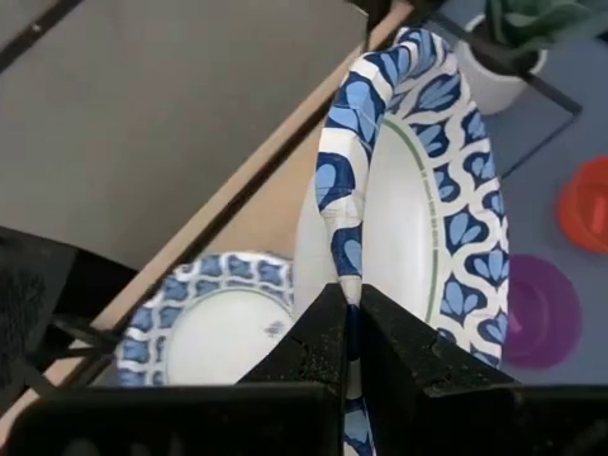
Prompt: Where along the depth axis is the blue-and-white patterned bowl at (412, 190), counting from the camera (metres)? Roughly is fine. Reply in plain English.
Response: The distance from the camera to the blue-and-white patterned bowl at (412, 190) comes out to 0.2 metres.

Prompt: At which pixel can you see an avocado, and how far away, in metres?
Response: I don't see the avocado anywhere in the frame.

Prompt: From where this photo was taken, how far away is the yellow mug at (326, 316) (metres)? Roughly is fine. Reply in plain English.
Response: This photo doesn't show any yellow mug.

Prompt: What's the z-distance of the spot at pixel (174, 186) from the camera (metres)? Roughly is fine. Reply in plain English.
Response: The z-distance from the camera to the spot at pixel (174, 186) is 1.5 metres.

